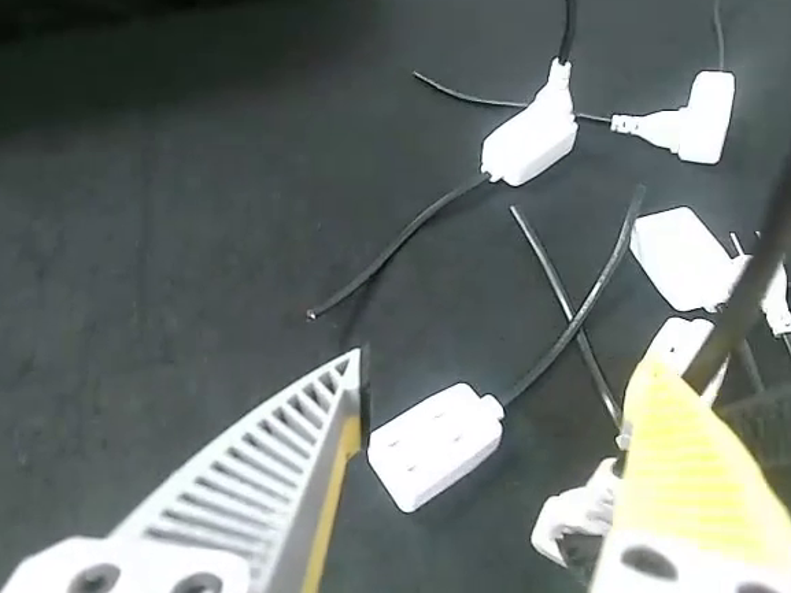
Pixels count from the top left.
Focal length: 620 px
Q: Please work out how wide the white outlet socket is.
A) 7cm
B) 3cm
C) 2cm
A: B
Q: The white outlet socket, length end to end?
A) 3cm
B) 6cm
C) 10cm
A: B
